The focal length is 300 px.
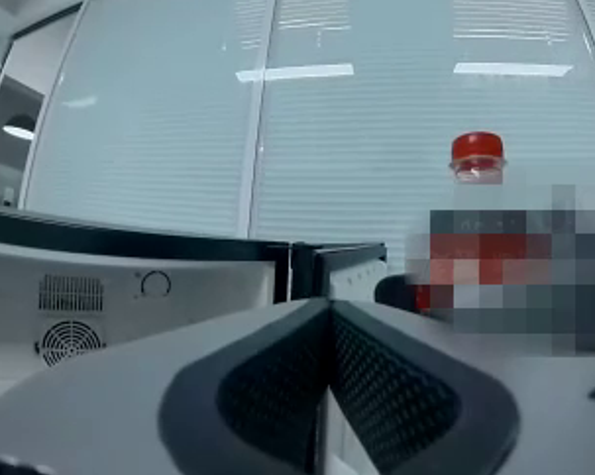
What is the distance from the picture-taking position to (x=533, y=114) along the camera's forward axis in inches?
23.65

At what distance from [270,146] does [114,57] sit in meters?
0.839

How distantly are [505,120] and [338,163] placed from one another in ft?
1.532

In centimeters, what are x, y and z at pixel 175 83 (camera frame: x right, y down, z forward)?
(-42.6, -50.1, 88.3)

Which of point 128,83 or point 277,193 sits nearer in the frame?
point 277,193

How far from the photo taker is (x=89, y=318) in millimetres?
382

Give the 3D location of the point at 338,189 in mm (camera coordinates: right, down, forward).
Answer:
(103, -120, 735)

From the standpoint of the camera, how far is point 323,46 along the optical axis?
754 mm

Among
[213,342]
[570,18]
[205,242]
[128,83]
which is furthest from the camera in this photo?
[128,83]

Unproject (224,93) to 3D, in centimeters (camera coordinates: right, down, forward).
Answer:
(-23.3, -43.3, 83.0)

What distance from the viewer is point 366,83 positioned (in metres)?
0.720

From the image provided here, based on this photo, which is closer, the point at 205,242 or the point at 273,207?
the point at 205,242

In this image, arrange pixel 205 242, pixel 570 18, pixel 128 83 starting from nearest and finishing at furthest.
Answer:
pixel 205 242 → pixel 570 18 → pixel 128 83

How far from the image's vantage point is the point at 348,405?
4.23 inches

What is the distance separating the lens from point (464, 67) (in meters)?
0.647

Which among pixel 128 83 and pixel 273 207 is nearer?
pixel 273 207

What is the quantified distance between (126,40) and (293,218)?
103.7 cm

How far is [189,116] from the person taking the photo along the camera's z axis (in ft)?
2.822

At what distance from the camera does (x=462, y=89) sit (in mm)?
651

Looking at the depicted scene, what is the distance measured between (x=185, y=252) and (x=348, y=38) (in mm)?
796

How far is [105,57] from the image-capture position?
0.990 meters

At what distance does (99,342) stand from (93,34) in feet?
4.584

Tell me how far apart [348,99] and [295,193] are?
0.297 meters
